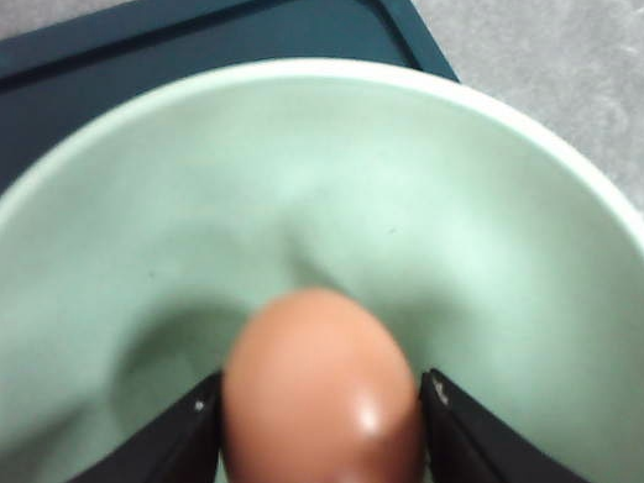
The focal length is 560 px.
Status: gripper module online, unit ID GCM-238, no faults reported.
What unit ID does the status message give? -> GCM-238
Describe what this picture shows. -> A gripper's dark fingers are on either side of a brown egg over a pale green bowl, with a dark flat object on a grey surface behind it.
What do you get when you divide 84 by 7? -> 84 divided by 7 is 12.
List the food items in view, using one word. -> Egg
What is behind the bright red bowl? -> The bowl is pale green, not red.
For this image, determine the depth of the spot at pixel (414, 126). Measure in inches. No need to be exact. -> 5in.
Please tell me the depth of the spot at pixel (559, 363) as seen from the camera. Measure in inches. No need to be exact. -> 5in.
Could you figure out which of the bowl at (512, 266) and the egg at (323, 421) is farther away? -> The bowl.
